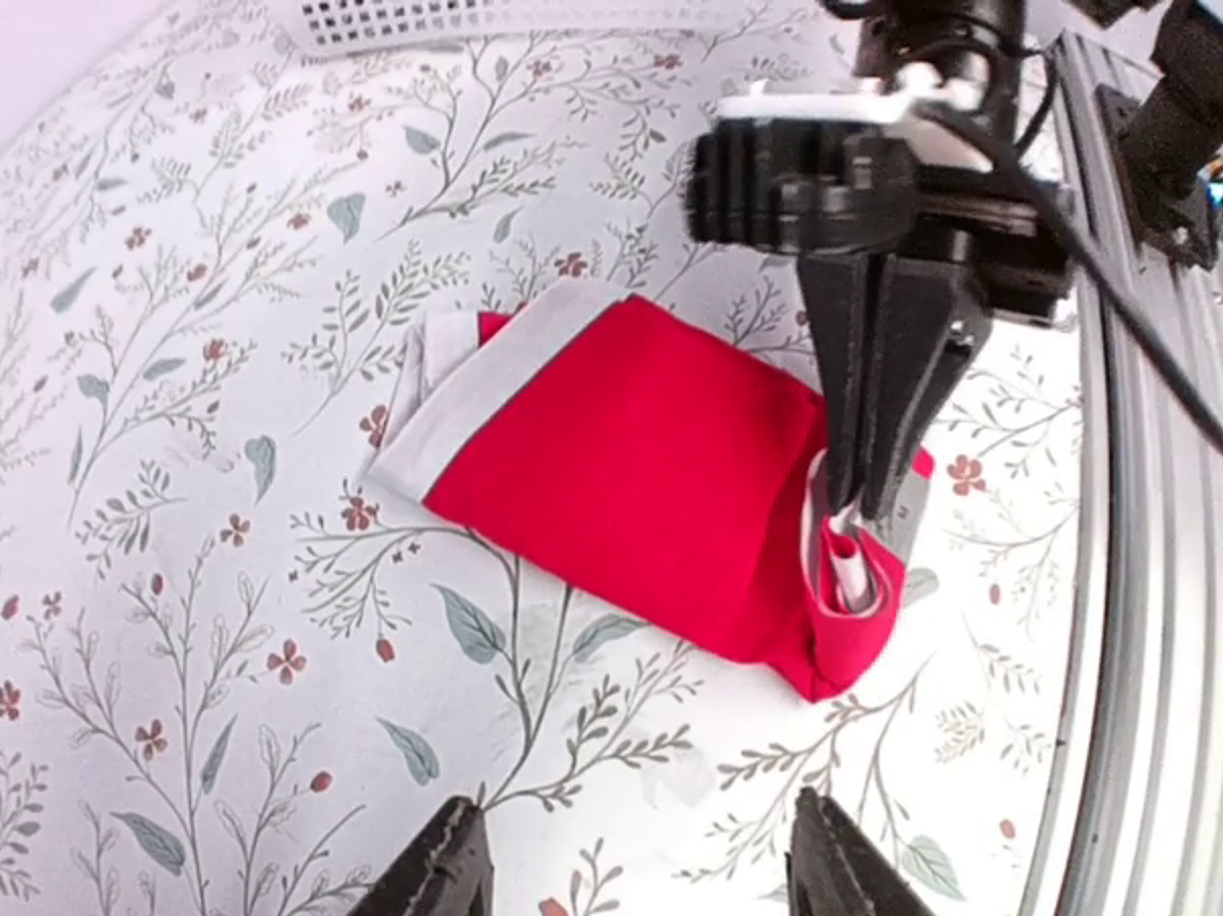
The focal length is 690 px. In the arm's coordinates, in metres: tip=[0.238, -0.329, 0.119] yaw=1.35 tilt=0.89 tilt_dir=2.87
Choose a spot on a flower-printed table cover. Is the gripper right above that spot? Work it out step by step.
Flower-printed table cover: at (259, 661)
Spot straight below the gripper: (615, 808)
Gap right in the picture ≈ -0.123 m
Gap up in the picture ≈ 0.039 m
Picture right, in the arm's axes = (cos(yaw), sin(yaw)) = (cos(1.35), sin(1.35)) = (0.219, 0.976)
Picture up, in the arm's axes = (-sin(yaw), cos(yaw)) = (-0.976, 0.219)
Move = gap right × picture right + gap up × picture up = -0.123 × (0.219, 0.976) + 0.039 × (-0.976, 0.219) = (-0.065, -0.112) m
New position = tip + move = (0.238, -0.329) + (-0.065, -0.112) = (0.173, -0.441) m
Length of the move = √((-0.065)² + (-0.112)²) = 0.129 m
Lined up (within 0.02 m)? 0.129 ≥ 0.02, so no
